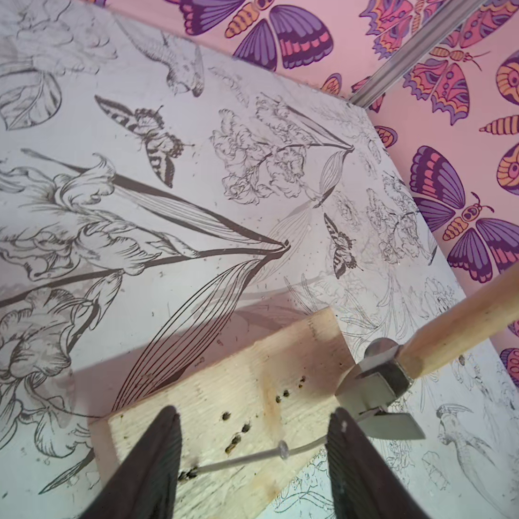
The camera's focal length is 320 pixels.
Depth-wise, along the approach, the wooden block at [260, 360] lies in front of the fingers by 100 mm.
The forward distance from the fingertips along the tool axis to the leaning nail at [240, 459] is 48 mm.
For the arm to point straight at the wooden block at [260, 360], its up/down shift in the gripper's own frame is 78 mm down.
